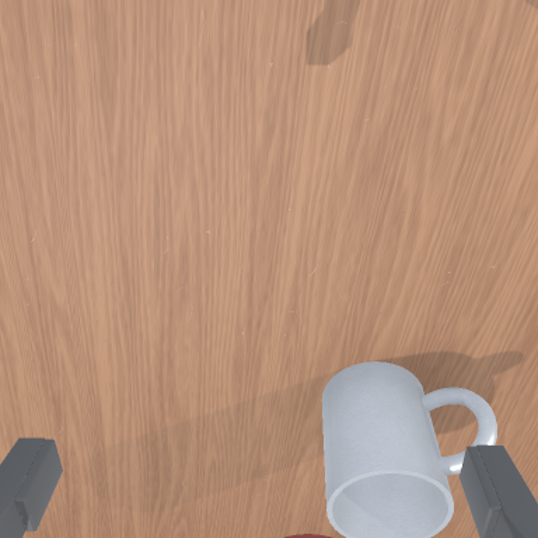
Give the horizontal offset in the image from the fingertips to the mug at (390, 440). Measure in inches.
2.6 inches to the right.
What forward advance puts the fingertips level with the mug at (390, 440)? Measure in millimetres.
119 millimetres.
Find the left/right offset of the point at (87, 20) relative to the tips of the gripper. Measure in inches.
3.4 inches to the left.
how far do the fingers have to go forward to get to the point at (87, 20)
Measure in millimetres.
181 millimetres.
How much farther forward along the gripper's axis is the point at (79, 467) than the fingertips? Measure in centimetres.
19.5 centimetres.
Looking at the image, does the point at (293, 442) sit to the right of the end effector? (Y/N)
Y.
